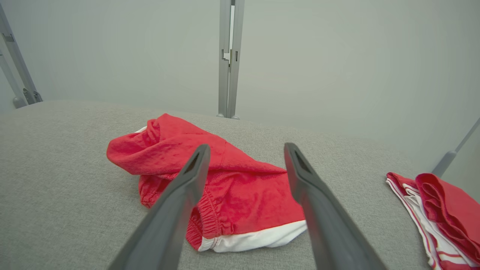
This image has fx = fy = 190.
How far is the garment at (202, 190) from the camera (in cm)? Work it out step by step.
Real size ≈ 24.2 cm
Endpoints: (109, 143), (294, 237)
Size in the image = sqrt((294 - 109)^2 + (237 - 143)^2) = 208 px
Depth = focal length * real size / size in the image = 190 * 24.2 / 208 = 22.1 cm
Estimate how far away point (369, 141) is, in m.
0.478
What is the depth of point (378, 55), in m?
0.626
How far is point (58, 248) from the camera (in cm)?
19.3
